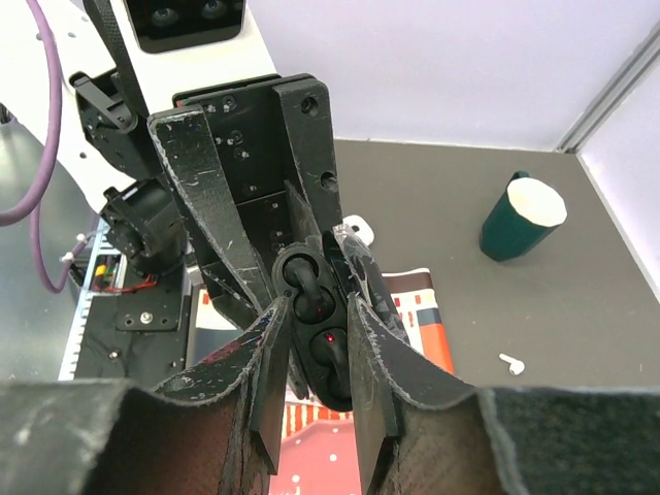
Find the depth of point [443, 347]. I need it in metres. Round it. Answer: 0.52 metres
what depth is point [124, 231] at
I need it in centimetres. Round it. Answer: 40 centimetres
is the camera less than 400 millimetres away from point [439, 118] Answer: no
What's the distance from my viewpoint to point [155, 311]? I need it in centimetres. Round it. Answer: 48 centimetres
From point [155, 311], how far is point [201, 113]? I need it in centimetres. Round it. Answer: 39 centimetres
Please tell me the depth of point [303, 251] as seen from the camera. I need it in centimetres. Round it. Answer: 16 centimetres
